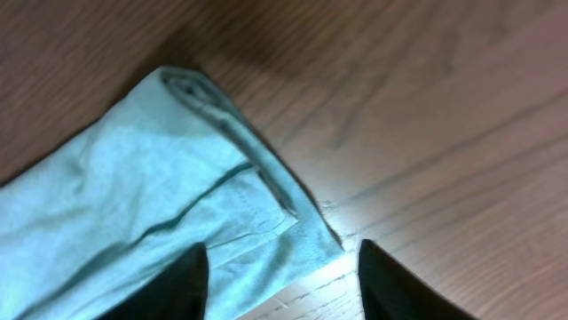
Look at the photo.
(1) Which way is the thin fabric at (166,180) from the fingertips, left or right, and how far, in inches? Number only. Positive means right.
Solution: -2.7
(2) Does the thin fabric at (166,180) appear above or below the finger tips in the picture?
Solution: above
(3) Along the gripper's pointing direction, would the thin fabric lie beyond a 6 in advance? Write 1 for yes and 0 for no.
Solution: 0
